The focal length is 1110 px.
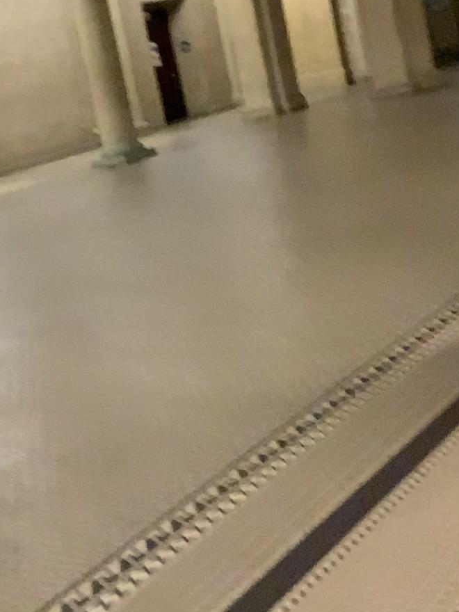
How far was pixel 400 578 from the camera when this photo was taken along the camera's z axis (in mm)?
2853

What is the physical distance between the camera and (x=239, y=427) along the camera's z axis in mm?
4145

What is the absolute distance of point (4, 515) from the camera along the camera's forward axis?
3772 millimetres

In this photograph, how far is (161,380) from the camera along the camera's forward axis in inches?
189

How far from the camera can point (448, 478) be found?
3355 millimetres

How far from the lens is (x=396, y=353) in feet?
15.4

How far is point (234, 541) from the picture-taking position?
10.9ft
